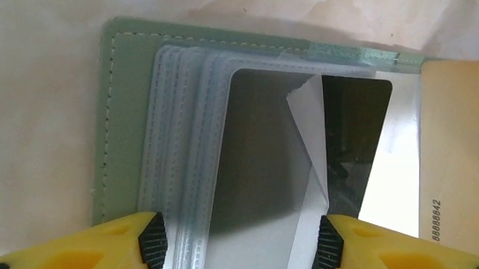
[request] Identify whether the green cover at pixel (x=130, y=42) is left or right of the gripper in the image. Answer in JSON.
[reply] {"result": "left"}
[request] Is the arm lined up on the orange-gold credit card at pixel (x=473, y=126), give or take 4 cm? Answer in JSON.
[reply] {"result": false}
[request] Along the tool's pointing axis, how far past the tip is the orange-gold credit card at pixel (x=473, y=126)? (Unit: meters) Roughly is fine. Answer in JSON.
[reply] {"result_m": 0.04}
